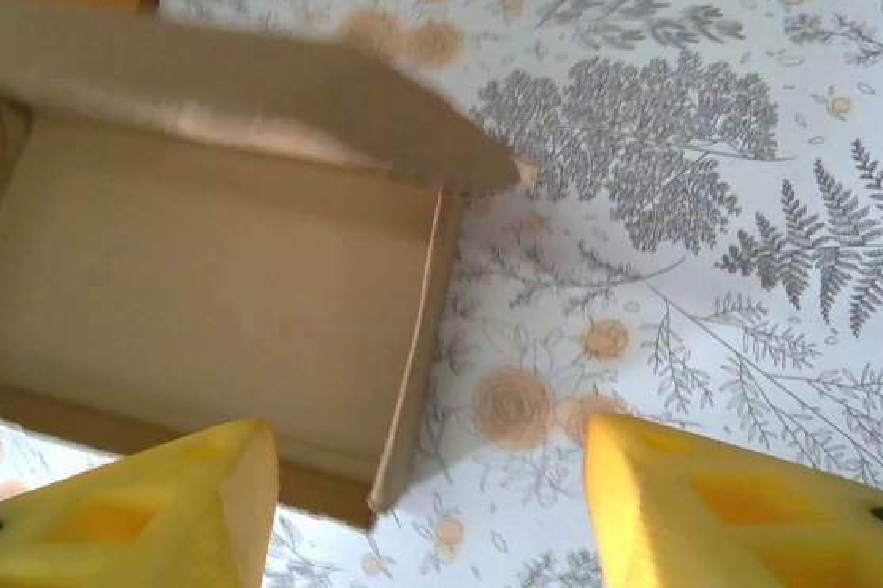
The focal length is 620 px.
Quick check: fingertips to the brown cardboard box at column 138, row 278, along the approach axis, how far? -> Something like 23.2 centimetres.
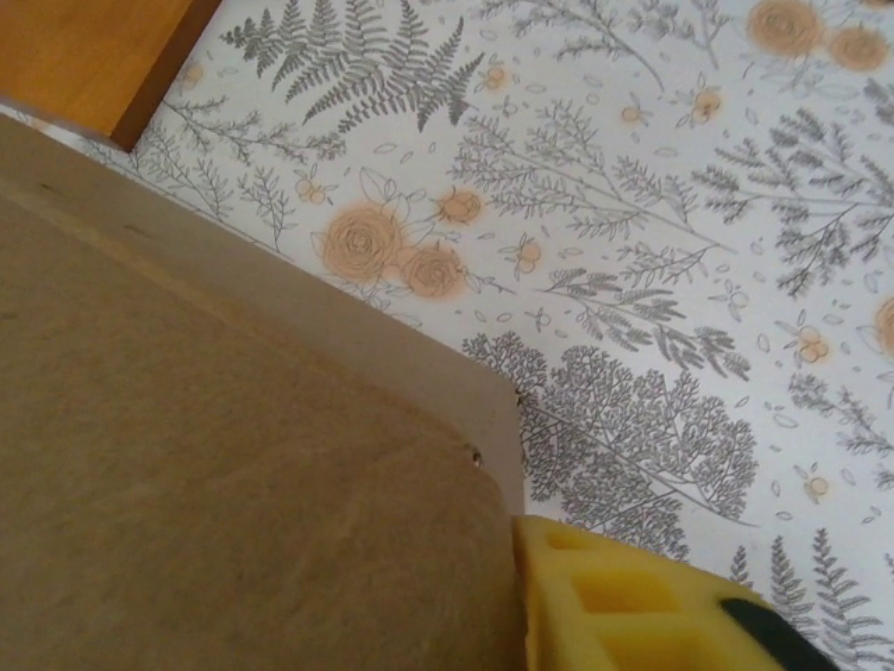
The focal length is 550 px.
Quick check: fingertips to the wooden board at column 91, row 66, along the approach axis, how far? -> Something like 27.5 centimetres.
